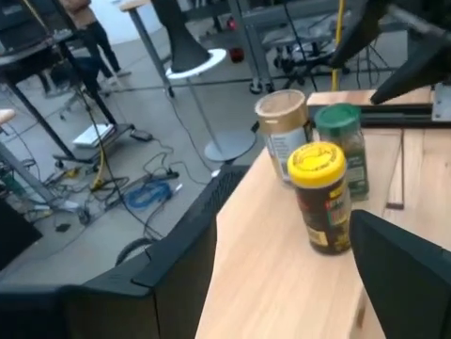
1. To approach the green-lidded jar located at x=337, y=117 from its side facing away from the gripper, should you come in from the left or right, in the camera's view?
Right
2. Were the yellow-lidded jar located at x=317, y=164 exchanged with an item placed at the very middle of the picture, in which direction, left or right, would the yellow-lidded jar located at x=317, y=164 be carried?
Left
